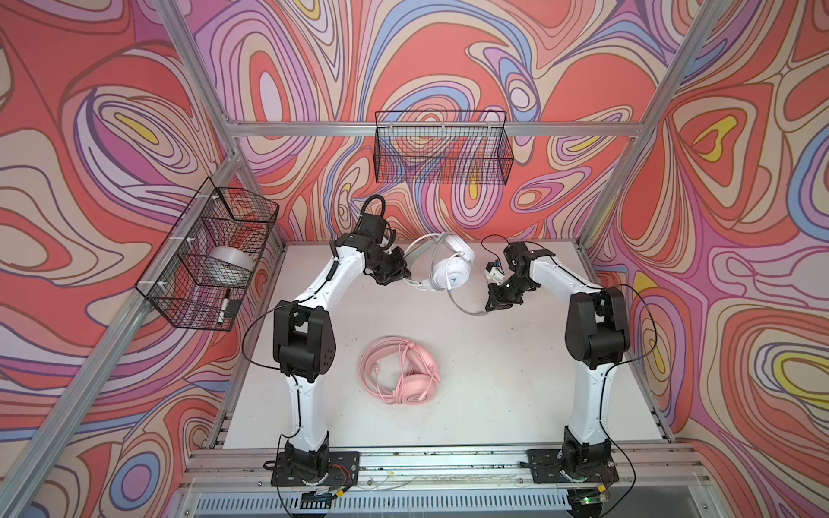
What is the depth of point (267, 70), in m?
0.83
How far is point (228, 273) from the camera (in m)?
0.73
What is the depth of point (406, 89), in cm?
87.6
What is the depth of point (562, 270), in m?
0.68
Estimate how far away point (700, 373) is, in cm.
75.3
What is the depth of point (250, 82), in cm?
84.3
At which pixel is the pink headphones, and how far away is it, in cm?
(419, 381), 79.4 cm
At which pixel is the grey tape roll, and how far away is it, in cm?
(238, 258), 75.1 cm
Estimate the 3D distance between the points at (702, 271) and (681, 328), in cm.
15.5
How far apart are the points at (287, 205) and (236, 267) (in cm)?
48.9
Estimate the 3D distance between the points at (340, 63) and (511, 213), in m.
0.75
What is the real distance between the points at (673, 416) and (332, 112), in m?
1.26
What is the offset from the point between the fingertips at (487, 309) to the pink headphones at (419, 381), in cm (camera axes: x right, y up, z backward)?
-21.2, -15.9, 19.3
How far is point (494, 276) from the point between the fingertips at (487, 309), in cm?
10.9
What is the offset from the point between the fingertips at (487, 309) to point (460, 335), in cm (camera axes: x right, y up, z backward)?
-8.5, -7.9, 0.4
